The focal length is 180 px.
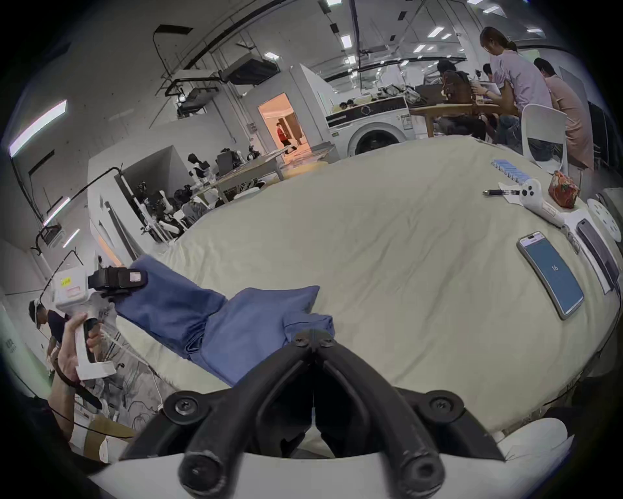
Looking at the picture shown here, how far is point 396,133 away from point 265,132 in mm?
5762

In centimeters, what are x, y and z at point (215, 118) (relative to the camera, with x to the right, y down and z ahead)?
(-312.4, -427.3, 446.6)

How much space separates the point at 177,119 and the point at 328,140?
4954mm

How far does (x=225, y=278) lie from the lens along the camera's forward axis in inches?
16.72

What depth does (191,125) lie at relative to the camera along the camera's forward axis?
3.810 metres

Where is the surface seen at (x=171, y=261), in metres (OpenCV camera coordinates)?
(-0.705, 0.060, 0.760)

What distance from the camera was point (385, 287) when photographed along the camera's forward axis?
0.780 ft

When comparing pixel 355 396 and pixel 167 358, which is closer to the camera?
pixel 355 396

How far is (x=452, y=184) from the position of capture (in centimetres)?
34.5

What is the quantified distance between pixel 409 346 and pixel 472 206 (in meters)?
0.303

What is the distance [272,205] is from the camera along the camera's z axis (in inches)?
28.93

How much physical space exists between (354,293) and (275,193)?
2.492 ft

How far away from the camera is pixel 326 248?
0.362 metres

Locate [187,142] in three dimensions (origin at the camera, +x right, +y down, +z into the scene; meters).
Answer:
(-3.425, -2.959, 3.777)

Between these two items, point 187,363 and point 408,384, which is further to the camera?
point 187,363

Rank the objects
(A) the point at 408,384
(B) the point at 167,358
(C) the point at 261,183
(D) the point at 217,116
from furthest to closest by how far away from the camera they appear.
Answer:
(D) the point at 217,116, (C) the point at 261,183, (B) the point at 167,358, (A) the point at 408,384

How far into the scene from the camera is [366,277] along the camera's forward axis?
0.266 m

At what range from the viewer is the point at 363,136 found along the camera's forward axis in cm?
109.5

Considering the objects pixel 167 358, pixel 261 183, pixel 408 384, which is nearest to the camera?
pixel 408 384

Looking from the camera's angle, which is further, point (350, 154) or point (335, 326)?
point (350, 154)

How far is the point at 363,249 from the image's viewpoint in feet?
1.032

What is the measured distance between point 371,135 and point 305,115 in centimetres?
516.2

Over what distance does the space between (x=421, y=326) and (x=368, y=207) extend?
11.95 inches
